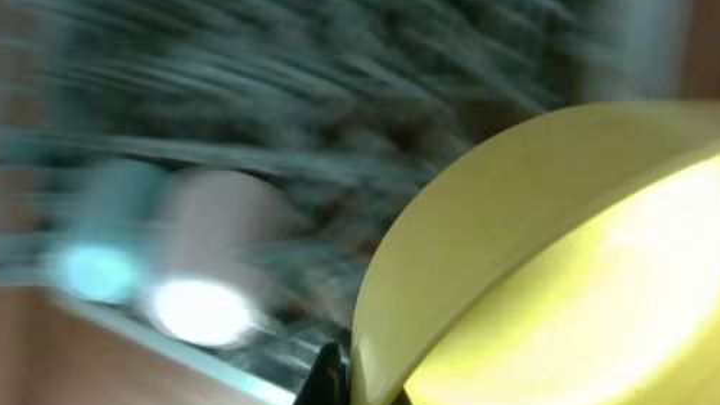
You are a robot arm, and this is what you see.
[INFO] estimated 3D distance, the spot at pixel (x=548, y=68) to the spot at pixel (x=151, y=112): 30.6 centimetres
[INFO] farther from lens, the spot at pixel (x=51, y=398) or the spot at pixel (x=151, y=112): the spot at pixel (x=51, y=398)
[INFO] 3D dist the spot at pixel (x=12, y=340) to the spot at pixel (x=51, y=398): 10.8 centimetres
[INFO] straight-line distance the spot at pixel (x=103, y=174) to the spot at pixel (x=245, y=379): 17.6 centimetres
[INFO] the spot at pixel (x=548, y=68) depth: 24.2 centimetres
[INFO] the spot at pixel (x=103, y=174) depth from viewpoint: 32.9 centimetres
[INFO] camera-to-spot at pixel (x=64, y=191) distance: 46.3 centimetres
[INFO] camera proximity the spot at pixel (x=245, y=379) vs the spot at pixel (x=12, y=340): the spot at pixel (x=245, y=379)
